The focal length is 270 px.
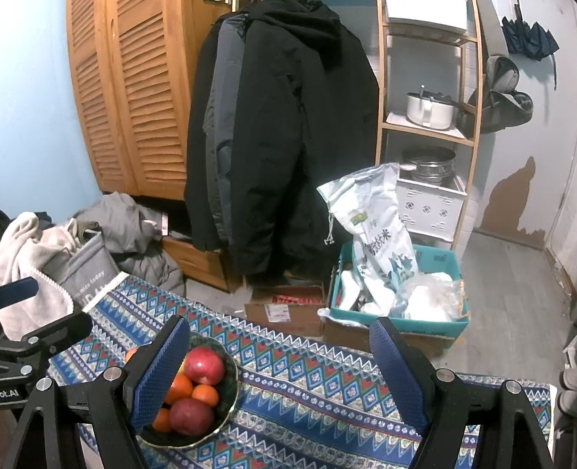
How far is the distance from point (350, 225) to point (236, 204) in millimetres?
275

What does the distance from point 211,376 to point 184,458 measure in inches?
6.48

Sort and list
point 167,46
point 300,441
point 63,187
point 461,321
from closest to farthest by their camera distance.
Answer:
point 300,441 < point 461,321 < point 167,46 < point 63,187

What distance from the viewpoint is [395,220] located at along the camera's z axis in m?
0.671

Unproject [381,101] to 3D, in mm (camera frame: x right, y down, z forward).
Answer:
(258, -371, 641)

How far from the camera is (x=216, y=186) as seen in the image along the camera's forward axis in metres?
0.680

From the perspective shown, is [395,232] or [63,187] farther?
[63,187]

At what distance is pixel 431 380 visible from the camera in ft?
0.223

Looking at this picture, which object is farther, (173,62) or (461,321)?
(173,62)

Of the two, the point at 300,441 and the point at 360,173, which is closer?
the point at 300,441

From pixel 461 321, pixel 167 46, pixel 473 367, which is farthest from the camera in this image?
pixel 473 367

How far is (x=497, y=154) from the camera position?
3.694 ft

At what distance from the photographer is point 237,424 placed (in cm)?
35.3

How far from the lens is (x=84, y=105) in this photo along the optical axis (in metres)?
0.834

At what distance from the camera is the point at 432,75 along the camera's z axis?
0.740m

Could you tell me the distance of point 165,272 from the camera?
3.452 feet

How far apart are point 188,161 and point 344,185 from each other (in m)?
0.442

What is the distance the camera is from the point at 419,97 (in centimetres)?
62.3

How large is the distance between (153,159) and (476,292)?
149.3 centimetres

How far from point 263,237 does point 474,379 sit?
0.602m

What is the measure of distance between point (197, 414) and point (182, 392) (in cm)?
6.2

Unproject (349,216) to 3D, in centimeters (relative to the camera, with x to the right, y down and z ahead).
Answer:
(13.3, -4.0, 57.5)

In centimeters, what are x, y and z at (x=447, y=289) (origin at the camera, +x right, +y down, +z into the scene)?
(37.4, 12.1, 53.2)
